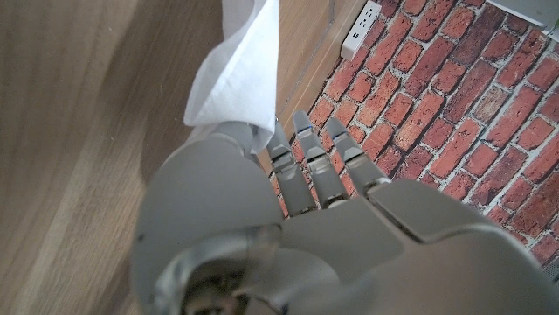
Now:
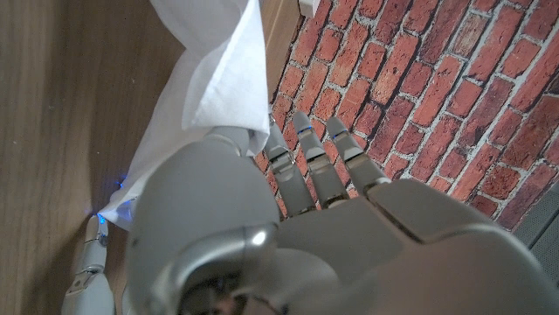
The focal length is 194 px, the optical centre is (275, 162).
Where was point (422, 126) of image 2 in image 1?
[438, 177]
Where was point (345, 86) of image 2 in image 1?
[370, 126]
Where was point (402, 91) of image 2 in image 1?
[423, 142]
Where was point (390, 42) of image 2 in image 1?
[418, 96]
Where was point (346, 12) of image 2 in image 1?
[381, 62]
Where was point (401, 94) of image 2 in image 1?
[422, 144]
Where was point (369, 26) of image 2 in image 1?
[400, 78]
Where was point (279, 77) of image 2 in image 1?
[310, 106]
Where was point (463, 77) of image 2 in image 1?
[481, 140]
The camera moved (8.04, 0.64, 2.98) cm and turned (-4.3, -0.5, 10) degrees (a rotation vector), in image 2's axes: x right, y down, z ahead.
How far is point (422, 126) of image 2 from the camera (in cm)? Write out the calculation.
Same point in image 1: (438, 177)
Lens distortion: small
With the camera's turn undone = (438, 177) rotated by (4.3, 0.5, -10) degrees = (440, 134)
Parallax in x = 440 - 422 = 18 px
Pixels from centre = 440 - 275 = 165 px
Depth = (focal length * move right - pixels from centre * move ahead) / parallax = (194 * 8.04 - 165 * 2.98) / 18 = (1559.76 - 491.7) / 18 = 1068.06 / 18 = 59.3 cm
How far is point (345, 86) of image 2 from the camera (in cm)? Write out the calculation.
Same point in image 1: (370, 126)
Lens distortion: small, but non-square pixels can throw off triangulation
Estimated depth ~ 61.5 cm
